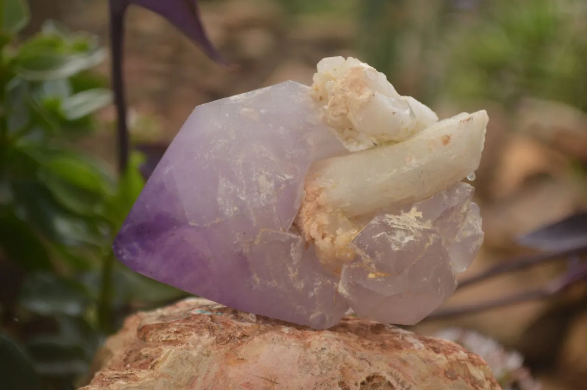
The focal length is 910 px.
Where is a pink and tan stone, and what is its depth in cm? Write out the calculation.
Pixel: (276, 356)
Endpoints: (103, 348), (487, 368)
Size in pixels = √((487 - 103)² + (368 - 348)²) = 385 px
Physical size ≈ 8.9 cm
Distance = focal length · physical size / size in pixels = 910 · 8.9 / 385 = 21.0 cm
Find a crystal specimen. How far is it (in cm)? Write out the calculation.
Pixel: (313, 201)
Endpoints: (125, 221), (472, 189)
Size in pixels = √((472 - 125)² + (221 - 189)²) = 348 px
Physical size ≈ 8.4 cm
Distance = focal length · physical size / size in pixels = 910 · 8.4 / 348 = 22.0 cm
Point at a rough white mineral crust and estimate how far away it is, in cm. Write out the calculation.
Pixel: (366, 105)
Endpoints: (314, 77), (416, 132)
Size in pixels = √((416 - 314)² + (132 - 77)²) = 116 px
Physical size ≈ 2.8 cm
Distance = focal length · physical size / size in pixels = 910 · 2.8 / 116 = 22.0 cm
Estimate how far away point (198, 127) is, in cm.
22.3
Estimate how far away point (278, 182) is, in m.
0.219
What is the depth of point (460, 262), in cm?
22.9
